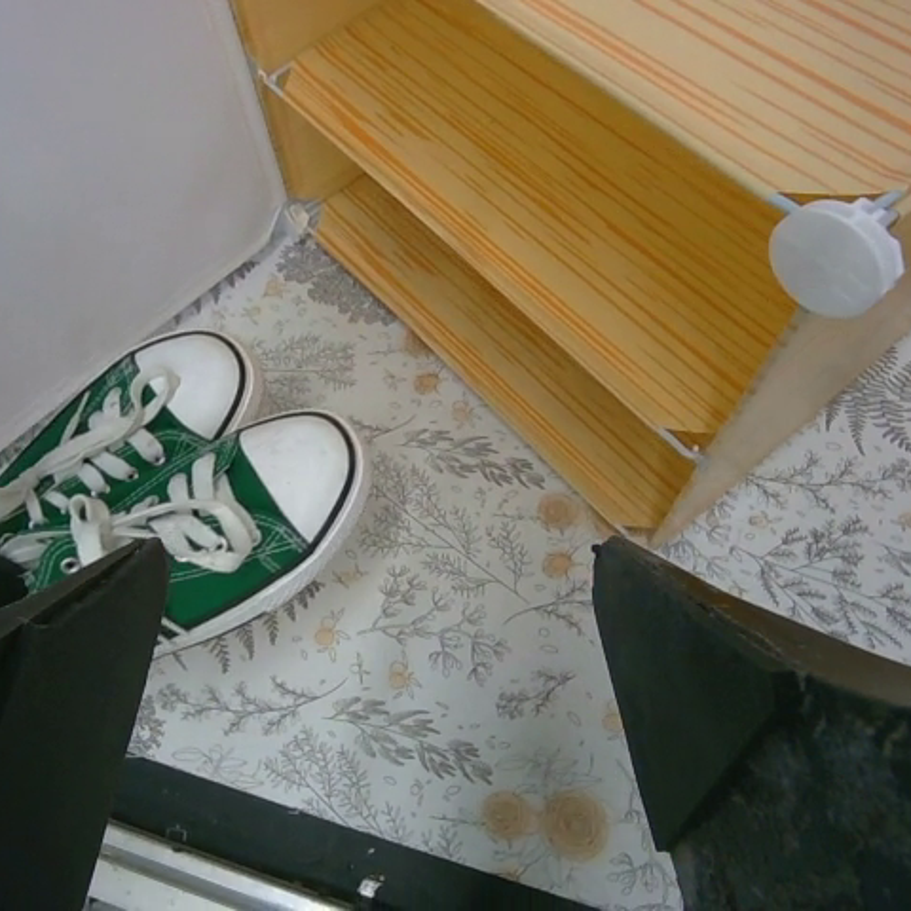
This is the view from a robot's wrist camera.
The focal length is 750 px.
Operator: If the arm is centered on the white knob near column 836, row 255 and needs to be centered on the green sneaker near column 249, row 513, does it move right or left in the camera view?
Robot: left
Operator: If a push sent the green sneaker sliding away from the white knob, which direction would it head from the camera's viewpoint, left or right?
Robot: left
Operator: Consider two claims. First: the white knob is farther from the lens than the green sneaker. Second: the green sneaker is farther from the lens than the white knob. Which one is wrong, the first claim or the second claim?
Robot: the first claim
